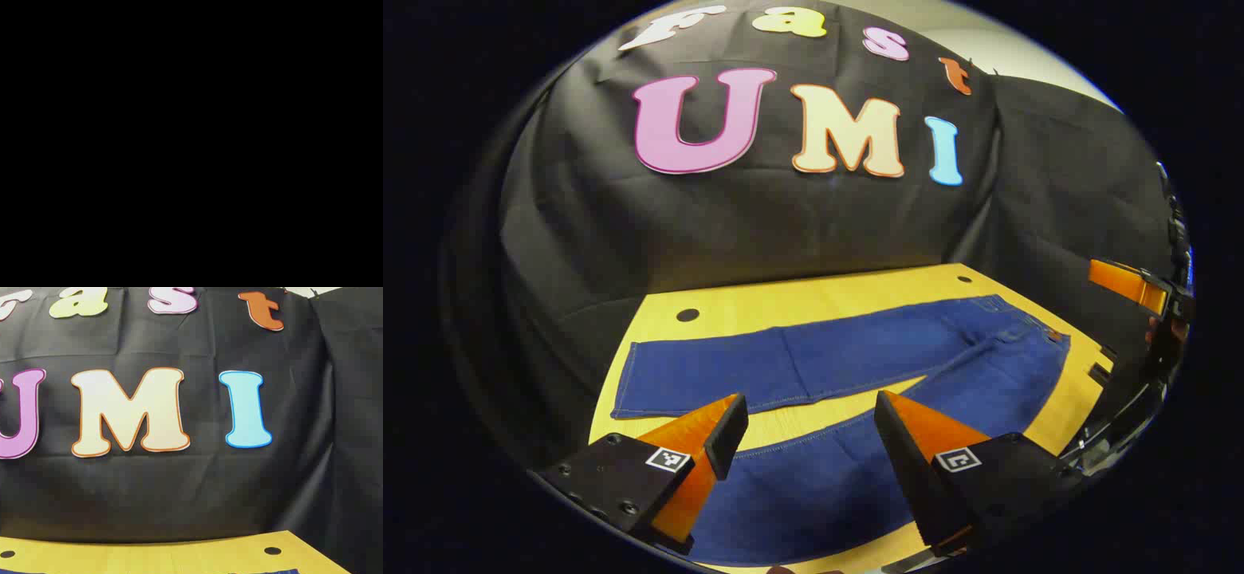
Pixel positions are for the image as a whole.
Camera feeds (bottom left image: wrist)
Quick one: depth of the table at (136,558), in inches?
around 21.5 in
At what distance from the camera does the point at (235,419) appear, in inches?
around 32.0 in
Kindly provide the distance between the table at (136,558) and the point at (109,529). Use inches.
around 7.3 in
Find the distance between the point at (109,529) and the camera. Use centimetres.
around 68.0 cm
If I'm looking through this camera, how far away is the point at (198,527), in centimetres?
around 73.6 cm
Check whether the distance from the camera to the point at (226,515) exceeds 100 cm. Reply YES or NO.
NO
